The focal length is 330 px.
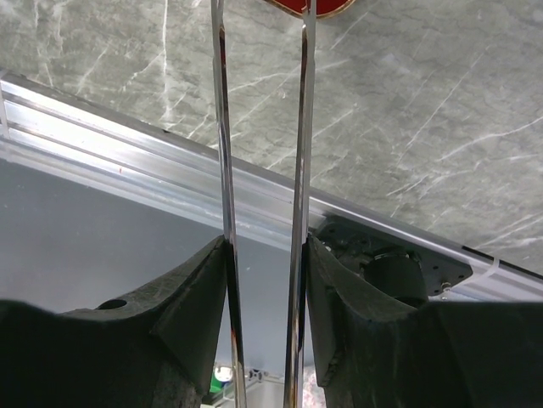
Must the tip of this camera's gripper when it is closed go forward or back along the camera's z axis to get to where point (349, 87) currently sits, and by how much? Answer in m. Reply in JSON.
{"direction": "forward", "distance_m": 0.097}

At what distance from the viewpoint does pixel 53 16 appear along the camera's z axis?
22.1 centimetres

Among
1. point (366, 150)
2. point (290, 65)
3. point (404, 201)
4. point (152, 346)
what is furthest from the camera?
point (404, 201)

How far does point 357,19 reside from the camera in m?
0.21

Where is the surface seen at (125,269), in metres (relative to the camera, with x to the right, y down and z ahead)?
(-0.197, 0.087, 0.432)

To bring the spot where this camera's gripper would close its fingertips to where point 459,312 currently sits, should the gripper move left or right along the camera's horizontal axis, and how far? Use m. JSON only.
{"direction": "right", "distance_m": 0.024}

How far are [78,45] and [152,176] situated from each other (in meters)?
0.12

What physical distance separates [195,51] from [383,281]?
0.27 metres

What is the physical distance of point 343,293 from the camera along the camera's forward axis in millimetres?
84

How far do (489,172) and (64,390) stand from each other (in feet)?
1.11

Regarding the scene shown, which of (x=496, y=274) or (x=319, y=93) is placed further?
(x=496, y=274)

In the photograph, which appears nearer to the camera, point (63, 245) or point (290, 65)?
point (290, 65)

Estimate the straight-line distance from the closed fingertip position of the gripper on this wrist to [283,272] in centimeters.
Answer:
28.5

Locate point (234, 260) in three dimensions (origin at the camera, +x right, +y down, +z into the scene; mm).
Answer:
(-19, 26, 147)

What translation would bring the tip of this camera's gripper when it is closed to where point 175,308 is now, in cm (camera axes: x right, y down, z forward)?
(-1.8, 0.5, -7.4)

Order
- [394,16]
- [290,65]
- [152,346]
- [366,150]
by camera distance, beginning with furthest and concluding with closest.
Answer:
[366,150] > [290,65] > [394,16] > [152,346]

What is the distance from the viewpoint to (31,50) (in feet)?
0.78

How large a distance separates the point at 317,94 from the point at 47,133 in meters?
0.23

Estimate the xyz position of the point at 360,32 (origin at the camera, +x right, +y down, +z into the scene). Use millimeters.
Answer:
(54, -111, 218)

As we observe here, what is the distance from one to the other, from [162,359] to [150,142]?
25.4cm

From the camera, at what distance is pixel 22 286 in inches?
18.93

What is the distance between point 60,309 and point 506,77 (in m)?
0.64

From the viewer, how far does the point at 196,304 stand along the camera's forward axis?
93 millimetres

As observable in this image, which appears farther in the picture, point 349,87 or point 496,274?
point 496,274

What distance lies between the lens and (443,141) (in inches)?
10.86

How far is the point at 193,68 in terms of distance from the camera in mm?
242

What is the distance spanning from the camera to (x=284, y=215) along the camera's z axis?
1.152 ft
